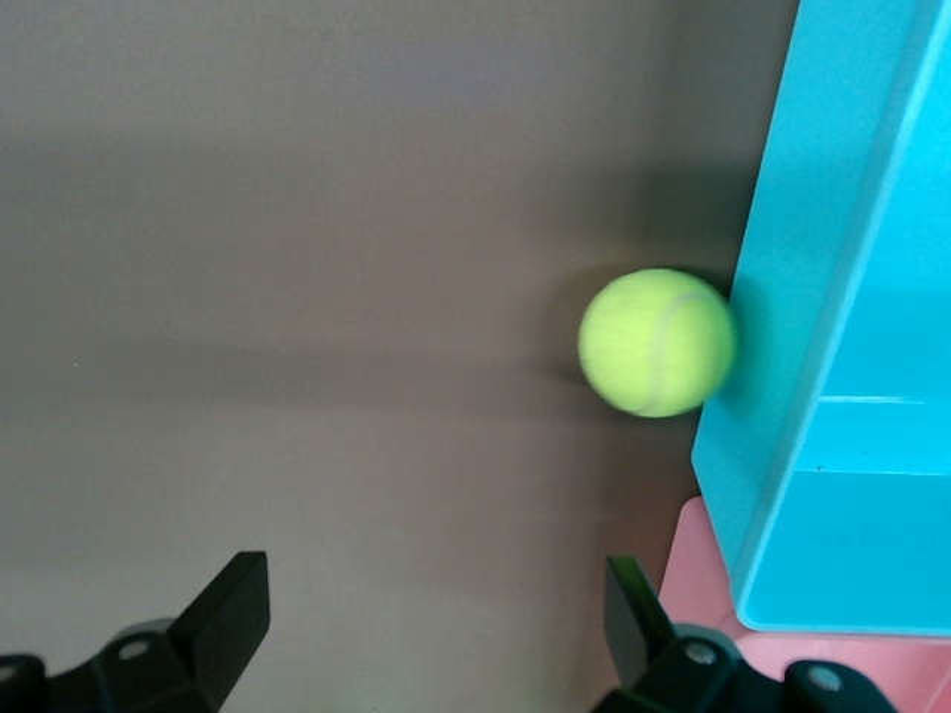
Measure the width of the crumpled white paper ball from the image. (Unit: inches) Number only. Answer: not in view
